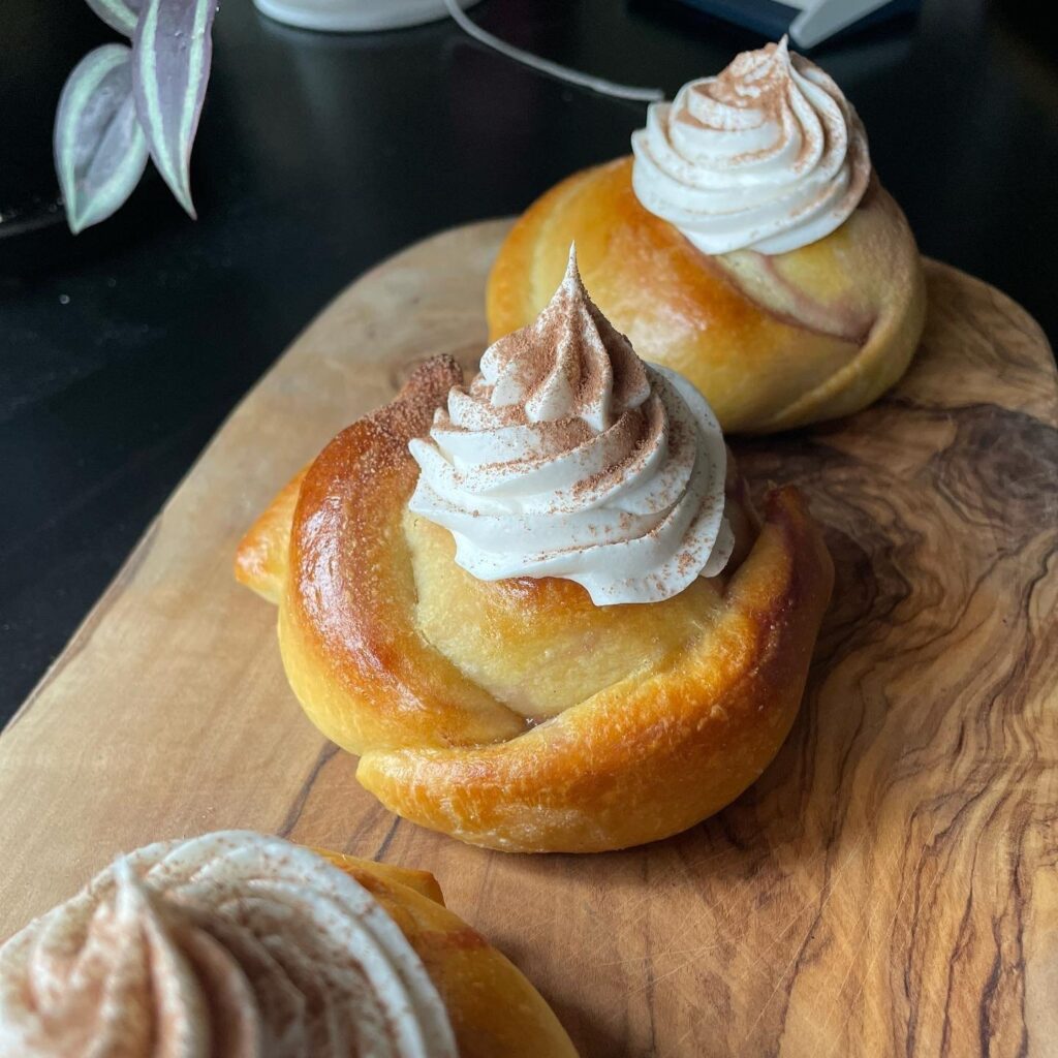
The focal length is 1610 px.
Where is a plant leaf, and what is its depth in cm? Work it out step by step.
Position in the image: (98, 137)
Edge pixels: (90, 224), (104, 44)
Apparent size = √((104 - 90)² + (224 - 44)²) = 181 px
Actual size ≈ 4.5 cm
Depth = focal length × actual size / apparent size = 1610 × 4.5 / 181 = 40.0 cm
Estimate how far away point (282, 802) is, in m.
0.439
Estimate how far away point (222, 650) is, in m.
0.474
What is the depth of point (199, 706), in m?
0.459
